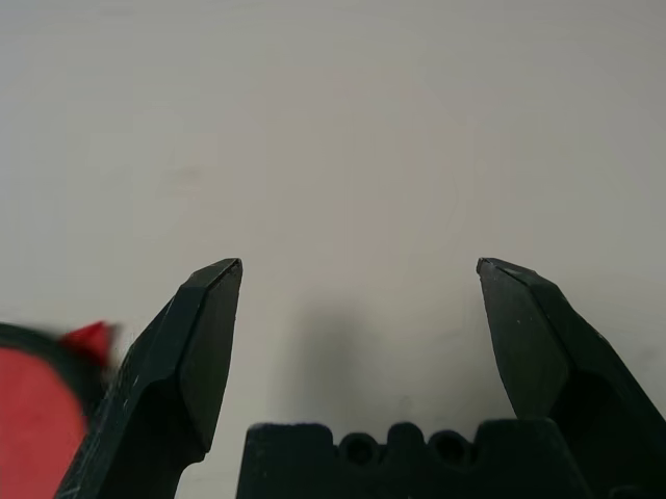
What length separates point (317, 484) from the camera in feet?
0.19

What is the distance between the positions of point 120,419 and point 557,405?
0.08 metres

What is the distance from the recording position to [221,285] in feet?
0.35

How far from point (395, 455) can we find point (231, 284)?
7.0 centimetres

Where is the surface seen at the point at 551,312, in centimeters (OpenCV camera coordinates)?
(5.0, 1.4, 9.1)

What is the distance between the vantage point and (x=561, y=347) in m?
0.08

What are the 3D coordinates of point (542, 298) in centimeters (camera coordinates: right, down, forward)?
(5.1, 1.2, 9.6)

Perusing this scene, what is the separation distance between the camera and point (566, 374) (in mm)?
79

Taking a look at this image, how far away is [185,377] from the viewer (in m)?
0.08

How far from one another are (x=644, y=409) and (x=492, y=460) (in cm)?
3.1

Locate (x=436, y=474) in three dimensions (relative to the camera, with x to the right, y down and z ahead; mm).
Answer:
(16, 33, 60)

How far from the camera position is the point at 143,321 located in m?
0.20

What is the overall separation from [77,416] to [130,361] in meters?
0.12

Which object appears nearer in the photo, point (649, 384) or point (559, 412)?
point (559, 412)

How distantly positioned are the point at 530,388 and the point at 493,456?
38 mm

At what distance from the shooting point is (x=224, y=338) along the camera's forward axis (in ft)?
0.35

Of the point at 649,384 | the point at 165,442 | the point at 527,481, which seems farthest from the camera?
the point at 649,384

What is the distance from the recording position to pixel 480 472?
0.195ft

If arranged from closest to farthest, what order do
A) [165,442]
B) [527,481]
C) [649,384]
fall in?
[527,481] → [165,442] → [649,384]

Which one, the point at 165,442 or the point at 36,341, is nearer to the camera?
the point at 165,442

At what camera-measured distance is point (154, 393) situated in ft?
0.25
